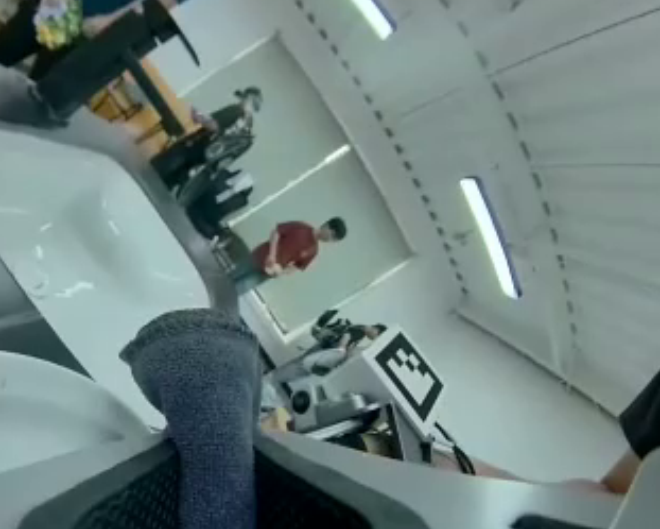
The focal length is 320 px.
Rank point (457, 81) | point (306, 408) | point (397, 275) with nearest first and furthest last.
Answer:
point (306, 408), point (457, 81), point (397, 275)

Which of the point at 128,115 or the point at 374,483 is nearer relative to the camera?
the point at 374,483

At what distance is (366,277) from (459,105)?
2.641 m

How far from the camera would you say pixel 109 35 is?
0.248 metres

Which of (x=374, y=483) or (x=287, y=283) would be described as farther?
(x=287, y=283)

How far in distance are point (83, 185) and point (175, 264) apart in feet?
0.686

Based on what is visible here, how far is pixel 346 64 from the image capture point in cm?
397.7

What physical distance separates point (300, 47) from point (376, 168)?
1.881m

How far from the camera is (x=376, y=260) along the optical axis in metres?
4.876

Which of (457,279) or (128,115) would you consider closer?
(128,115)

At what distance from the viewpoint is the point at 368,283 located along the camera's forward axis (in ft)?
16.128

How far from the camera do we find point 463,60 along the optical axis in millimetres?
2458

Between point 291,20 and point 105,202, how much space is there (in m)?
4.514

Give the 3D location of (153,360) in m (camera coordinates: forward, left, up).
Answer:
(0.088, 0.054, -0.031)

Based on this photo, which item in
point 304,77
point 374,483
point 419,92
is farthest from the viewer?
point 304,77

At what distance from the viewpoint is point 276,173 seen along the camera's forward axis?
4.213m

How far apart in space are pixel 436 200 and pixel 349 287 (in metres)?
1.662

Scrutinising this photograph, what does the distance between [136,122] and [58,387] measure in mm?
3837

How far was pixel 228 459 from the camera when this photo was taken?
81mm

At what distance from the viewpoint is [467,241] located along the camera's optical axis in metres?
4.261

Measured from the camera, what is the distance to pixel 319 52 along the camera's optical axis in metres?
3.932

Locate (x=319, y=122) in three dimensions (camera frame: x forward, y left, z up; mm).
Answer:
(4239, 62, 1893)

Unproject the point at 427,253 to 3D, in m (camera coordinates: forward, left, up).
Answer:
(4.965, -1.427, 0.154)
